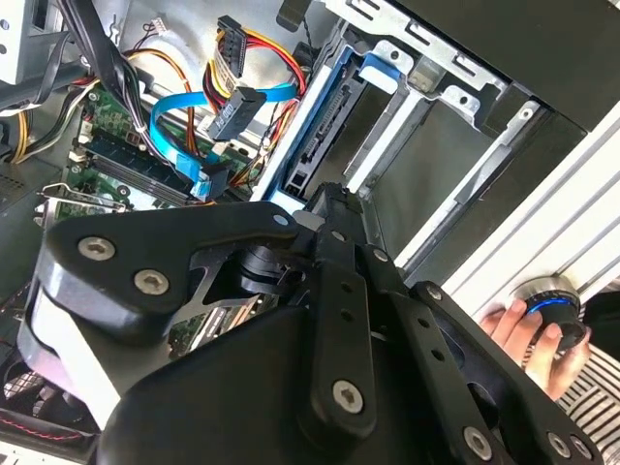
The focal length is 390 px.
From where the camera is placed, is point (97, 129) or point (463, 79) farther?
point (97, 129)

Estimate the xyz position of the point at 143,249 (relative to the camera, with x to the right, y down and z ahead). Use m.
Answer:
(-0.033, 0.004, 0.077)

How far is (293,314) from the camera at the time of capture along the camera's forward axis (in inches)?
3.34

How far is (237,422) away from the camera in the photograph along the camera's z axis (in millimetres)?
58

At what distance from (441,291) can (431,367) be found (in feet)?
0.152

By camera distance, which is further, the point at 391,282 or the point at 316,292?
the point at 391,282

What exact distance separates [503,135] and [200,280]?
13.9 centimetres

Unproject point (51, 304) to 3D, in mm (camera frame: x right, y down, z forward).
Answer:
(-45, 13, 66)

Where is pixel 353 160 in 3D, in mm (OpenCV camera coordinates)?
(22, -34, 186)

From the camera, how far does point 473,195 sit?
174 mm

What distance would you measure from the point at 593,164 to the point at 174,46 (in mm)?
375

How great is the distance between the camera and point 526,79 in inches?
5.69

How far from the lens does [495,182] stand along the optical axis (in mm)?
166

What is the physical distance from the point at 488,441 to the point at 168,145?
0.509 ft

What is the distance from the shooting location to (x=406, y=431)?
0.229ft

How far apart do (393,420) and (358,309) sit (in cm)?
2.4

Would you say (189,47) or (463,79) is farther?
(189,47)

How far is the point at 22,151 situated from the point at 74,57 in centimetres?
10.3

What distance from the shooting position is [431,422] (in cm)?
6.9

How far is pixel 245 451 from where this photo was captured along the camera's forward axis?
0.055 metres

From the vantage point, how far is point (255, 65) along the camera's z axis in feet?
1.007

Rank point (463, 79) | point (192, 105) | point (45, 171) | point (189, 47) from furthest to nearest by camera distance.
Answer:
point (45, 171) > point (189, 47) > point (192, 105) > point (463, 79)

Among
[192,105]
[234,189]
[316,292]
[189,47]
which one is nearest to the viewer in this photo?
[316,292]
